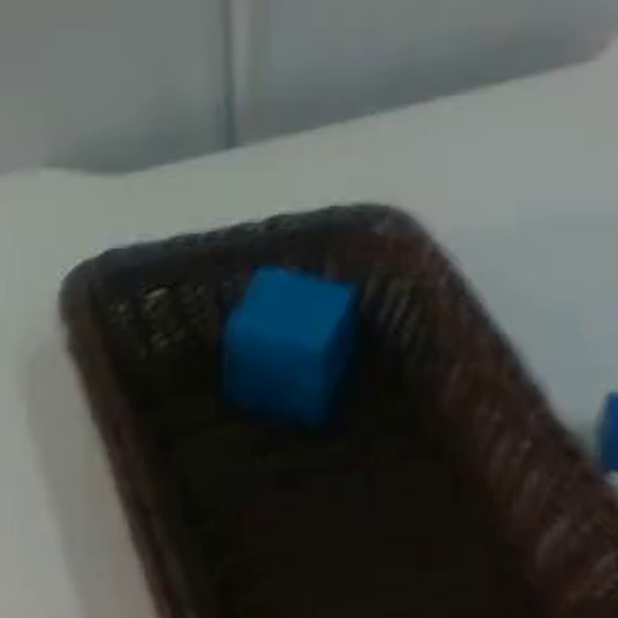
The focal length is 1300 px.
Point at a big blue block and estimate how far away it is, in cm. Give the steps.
Pixel: (292, 330)
Edges: (273, 418), (302, 274)
Size in pixels = sqrt((302 - 273)^2 + (418 - 274)^2) = 147 px
Real size ≈ 7.1 cm
Depth = focal length * real size / size in pixels = 1300 * 7.1 / 147 = 62.8 cm
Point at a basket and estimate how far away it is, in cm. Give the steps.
Pixel: (419, 568)
Edges: (135, 541), (548, 409)
Size in pixels = sqrt((548 - 135)^2 + (541 - 409)^2) = 434 px
Real size ≈ 19.0 cm
Depth = focal length * real size / size in pixels = 1300 * 19.0 / 434 = 56.9 cm
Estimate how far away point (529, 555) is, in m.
0.565
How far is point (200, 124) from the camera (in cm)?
85.4
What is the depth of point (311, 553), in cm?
58.2
